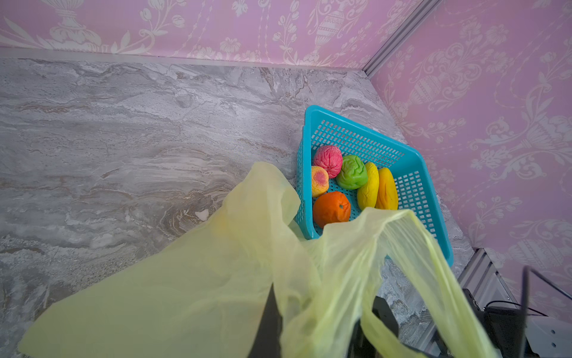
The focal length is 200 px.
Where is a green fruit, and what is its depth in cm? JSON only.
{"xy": [352, 177], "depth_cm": 45.9}
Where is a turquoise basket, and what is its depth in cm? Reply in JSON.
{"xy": [328, 128], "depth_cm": 44.4}
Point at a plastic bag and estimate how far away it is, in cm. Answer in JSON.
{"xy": [181, 305], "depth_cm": 27.7}
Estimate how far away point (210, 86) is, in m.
0.45
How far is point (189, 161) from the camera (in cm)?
36.3
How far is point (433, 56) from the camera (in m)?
0.67
